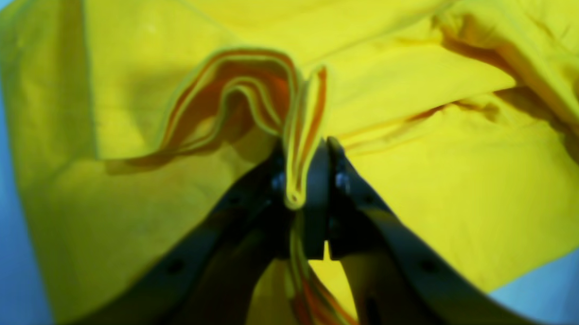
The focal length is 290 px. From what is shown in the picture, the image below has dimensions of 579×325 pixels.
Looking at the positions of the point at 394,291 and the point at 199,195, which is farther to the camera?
the point at 199,195

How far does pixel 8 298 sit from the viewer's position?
0.482ft

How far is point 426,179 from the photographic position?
0.180 metres

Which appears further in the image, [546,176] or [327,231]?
[546,176]

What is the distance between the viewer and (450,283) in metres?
0.056

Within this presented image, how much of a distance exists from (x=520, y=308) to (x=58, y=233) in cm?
28.8

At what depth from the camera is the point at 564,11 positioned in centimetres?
20.6

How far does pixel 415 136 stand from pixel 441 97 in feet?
0.102

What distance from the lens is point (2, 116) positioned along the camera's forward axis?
15.1cm

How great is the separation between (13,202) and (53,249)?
0.034 metres

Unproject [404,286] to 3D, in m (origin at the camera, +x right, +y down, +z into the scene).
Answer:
(0.024, 0.026, 0.058)

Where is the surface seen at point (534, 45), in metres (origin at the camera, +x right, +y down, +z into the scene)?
(0.157, -0.075, 0.178)

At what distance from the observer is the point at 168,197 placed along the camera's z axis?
14.7 cm

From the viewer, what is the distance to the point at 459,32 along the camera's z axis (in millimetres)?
180

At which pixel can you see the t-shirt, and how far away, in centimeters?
(437, 191), 18.3 centimeters

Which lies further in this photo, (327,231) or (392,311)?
(327,231)

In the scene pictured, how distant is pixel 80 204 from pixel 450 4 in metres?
0.232

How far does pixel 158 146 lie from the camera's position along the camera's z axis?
0.142 metres
